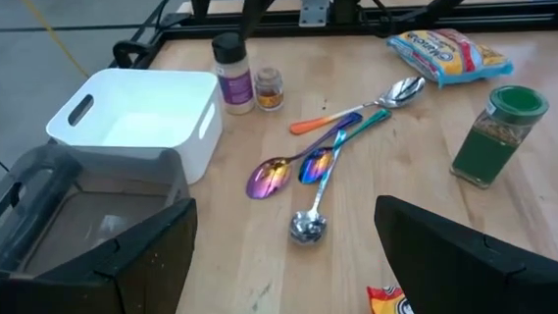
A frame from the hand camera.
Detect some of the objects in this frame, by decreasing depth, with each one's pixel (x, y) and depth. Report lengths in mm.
white plastic bin: [116, 109]; 490 mm
small glass spice jar: [268, 81]; 449 mm
blue snack bag: [443, 57]; 445 mm
metal spoon: [403, 92]; 444 mm
metal spoon: [319, 162]; 394 mm
metal spoon: [272, 175]; 386 mm
metal spoon: [308, 227]; 329 mm
green lid spice jar: [509, 115]; 283 mm

